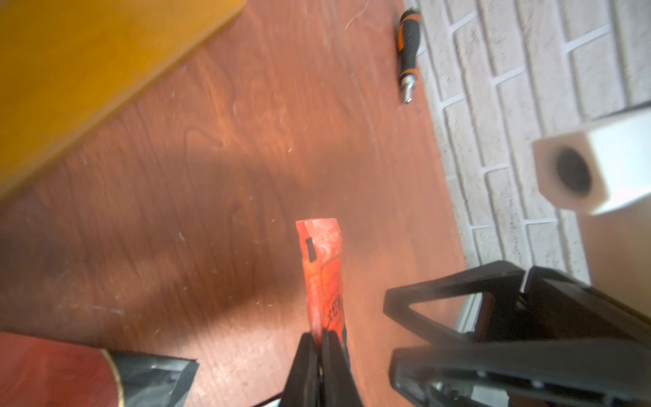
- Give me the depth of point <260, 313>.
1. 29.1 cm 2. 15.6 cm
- 2. 15.6 cm
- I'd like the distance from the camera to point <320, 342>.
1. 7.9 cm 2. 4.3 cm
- 1. 7.9 cm
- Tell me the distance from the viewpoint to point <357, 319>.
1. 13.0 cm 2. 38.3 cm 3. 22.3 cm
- 3. 22.3 cm
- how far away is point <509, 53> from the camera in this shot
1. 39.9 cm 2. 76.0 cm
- 1. 39.9 cm
